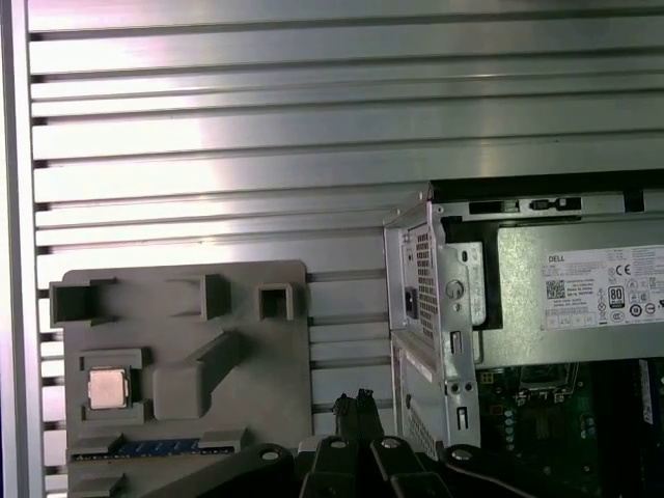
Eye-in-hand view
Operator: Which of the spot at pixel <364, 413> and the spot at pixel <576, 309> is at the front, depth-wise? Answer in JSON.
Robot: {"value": "spot at pixel <364, 413>"}
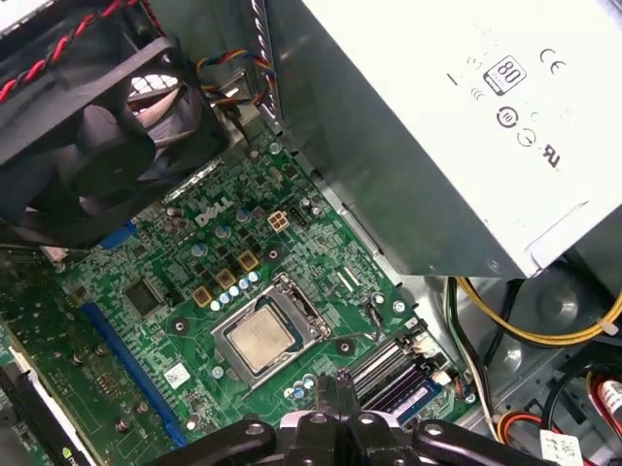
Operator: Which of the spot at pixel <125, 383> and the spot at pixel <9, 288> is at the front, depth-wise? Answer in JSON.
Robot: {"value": "spot at pixel <9, 288>"}
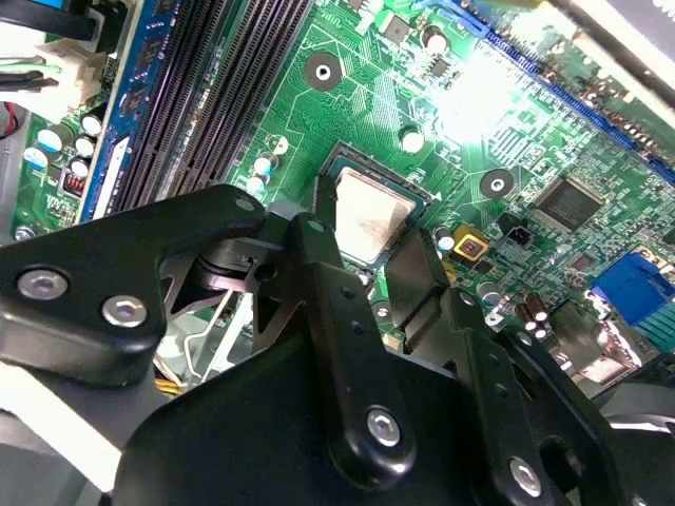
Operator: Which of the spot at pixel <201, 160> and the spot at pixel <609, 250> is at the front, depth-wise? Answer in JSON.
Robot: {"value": "spot at pixel <201, 160>"}
